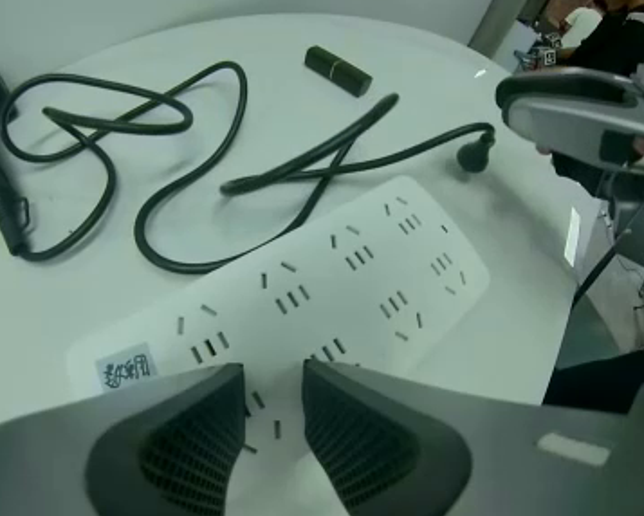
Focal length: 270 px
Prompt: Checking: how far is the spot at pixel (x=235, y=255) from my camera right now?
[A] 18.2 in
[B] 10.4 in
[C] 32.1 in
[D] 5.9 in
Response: D

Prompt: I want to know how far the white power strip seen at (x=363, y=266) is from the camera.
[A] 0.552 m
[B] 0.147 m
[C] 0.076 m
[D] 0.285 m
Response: B

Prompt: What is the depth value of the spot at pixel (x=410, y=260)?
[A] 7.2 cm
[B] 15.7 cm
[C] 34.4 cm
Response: B

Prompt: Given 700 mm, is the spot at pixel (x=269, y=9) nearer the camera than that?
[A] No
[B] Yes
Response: B

